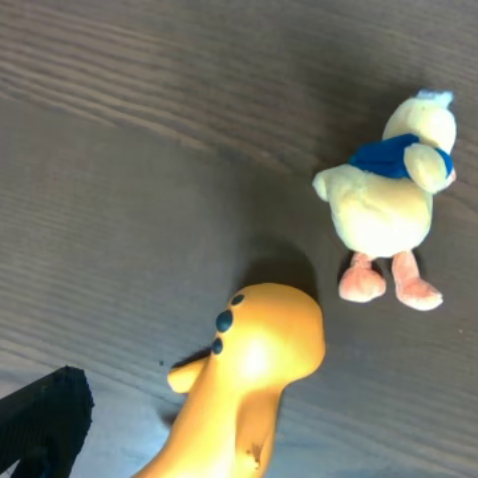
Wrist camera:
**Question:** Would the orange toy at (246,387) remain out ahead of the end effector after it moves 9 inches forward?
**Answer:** no

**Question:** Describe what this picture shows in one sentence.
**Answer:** A smooth orange animal toy and a pale yellow plush bird with a blue scarf lie on a dark wood-grain surface, with part of a black gripper at the lower left.

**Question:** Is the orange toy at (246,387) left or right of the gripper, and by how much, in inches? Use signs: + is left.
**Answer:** 0.9

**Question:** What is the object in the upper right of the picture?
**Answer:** A plush bird toy

